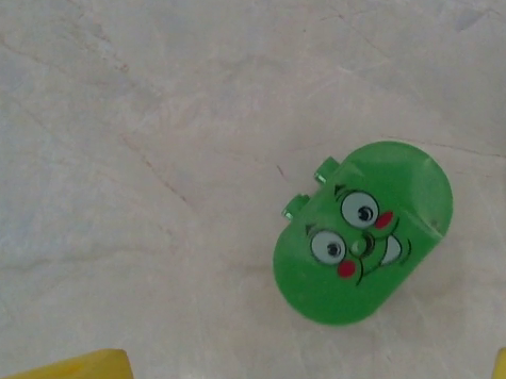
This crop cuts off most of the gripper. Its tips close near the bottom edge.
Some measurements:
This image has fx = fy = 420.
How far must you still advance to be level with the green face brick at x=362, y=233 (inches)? 1.7 in more.
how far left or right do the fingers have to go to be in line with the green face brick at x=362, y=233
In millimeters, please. Roughly 16 mm to the right.
